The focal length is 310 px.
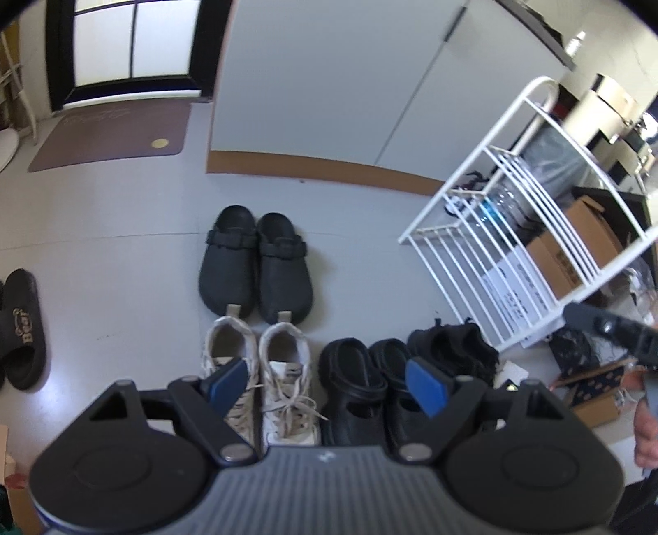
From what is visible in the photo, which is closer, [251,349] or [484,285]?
[251,349]

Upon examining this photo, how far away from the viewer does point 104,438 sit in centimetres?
5.6

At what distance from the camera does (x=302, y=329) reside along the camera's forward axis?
0.635 m

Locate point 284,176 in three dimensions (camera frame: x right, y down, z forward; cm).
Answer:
(-12.6, -34.4, 86.1)

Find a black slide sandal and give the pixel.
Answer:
(21, 329)

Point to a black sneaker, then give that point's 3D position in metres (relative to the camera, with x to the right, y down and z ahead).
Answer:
(452,350), at (0.285, 0.133, 0.633)

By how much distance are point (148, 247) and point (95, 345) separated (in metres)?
0.255

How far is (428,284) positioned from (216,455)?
829mm

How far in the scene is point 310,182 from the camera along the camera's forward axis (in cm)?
88.8

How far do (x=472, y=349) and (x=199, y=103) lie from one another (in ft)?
4.157

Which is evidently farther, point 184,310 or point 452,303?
point 452,303

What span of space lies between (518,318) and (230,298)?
84.6cm

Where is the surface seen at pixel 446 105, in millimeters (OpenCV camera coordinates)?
(344, -531, 705)

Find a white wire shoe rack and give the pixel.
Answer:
(514, 231)

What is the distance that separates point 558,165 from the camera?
0.815 m

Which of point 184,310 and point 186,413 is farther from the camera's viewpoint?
point 184,310

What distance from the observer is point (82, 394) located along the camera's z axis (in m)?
0.408

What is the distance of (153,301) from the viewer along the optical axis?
1.812 ft

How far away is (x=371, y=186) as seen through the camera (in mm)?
972

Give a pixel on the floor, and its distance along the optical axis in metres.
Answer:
[123,255], 0.575 metres

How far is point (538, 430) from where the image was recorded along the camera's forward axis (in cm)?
6.0
